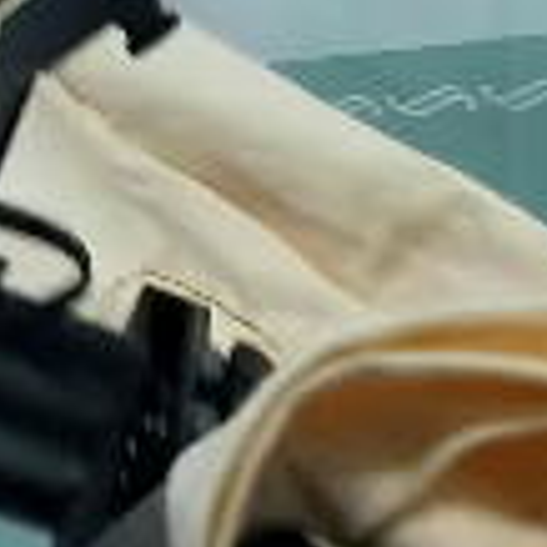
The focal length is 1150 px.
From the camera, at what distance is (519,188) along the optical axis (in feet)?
1.246

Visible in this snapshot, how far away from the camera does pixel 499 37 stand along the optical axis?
1.259ft

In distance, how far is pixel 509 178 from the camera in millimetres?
381

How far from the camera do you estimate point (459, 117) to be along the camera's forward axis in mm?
391

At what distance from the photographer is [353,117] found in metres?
0.408

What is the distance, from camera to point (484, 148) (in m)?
0.387
